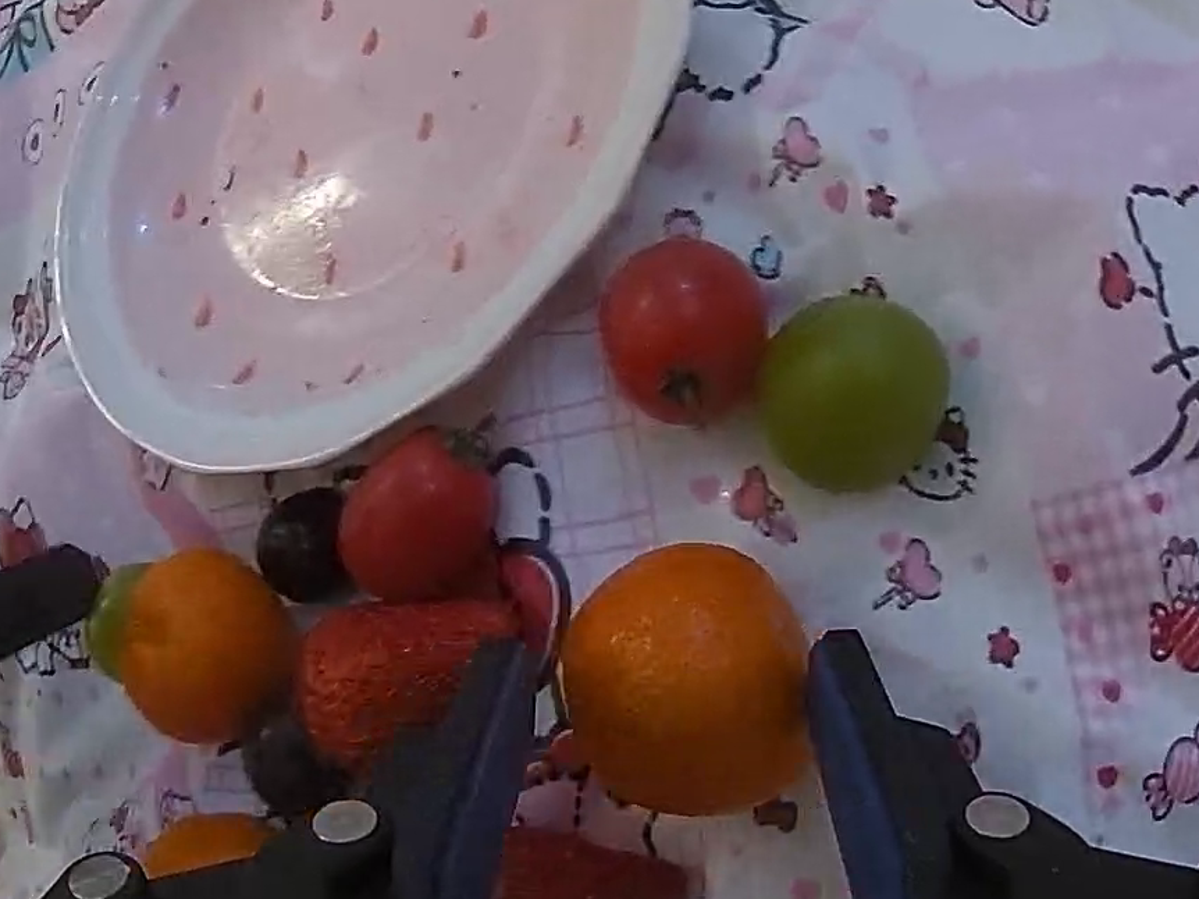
Input: Which direction word would guide someone correctly about where the strawberry located at <384, 670> is relative to the red tomato located at <683, 331>, right or left?
Options: left | right
Output: left
Input: Dragging the mouse pointer from the red tomato located at <683, 331> to the strawberry located at <384, 670> in this image, which way would it move, right or left?
Options: right | left
Output: left
